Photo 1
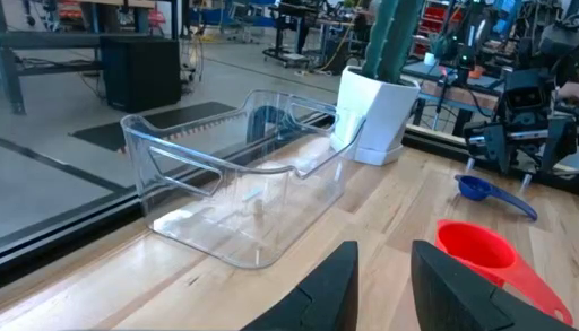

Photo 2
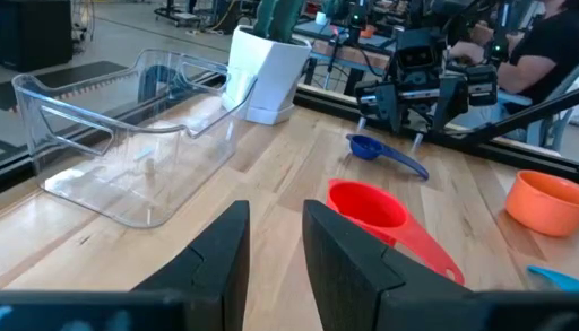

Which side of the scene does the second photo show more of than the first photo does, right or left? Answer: right
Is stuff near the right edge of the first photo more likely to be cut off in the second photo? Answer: no
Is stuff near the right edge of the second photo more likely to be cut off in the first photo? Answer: yes
